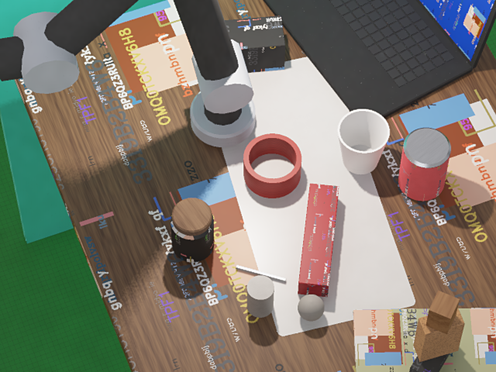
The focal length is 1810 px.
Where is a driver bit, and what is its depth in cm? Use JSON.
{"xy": [260, 273], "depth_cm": 281.6}
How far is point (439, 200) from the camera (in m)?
2.894
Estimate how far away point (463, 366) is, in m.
2.732
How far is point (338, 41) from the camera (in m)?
3.037
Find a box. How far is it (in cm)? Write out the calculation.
Pixel: (318, 240)
Edges: (303, 238), (333, 241)
Size in the image = √((333 - 303)² + (241 - 238)²) = 30 px
Actual size ≈ 4.6 cm
Depth = focal length × actual size / size in the image = 1810 × 4.6 / 30 = 277.5 cm
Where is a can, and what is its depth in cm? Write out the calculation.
Pixel: (424, 163)
Edges: (400, 160), (446, 168)
Size in the image = √((446 - 400)² + (168 - 160)²) = 47 px
Actual size ≈ 7.2 cm
Depth = focal length × actual size / size in the image = 1810 × 7.2 / 47 = 277.3 cm
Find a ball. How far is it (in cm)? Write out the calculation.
Pixel: (311, 308)
Edges: (297, 307), (324, 307)
Size in the image = 324 - 297 = 27 px
Actual size ≈ 4.0 cm
Depth = focal length × actual size / size in the image = 1810 × 4.0 / 27 = 268.1 cm
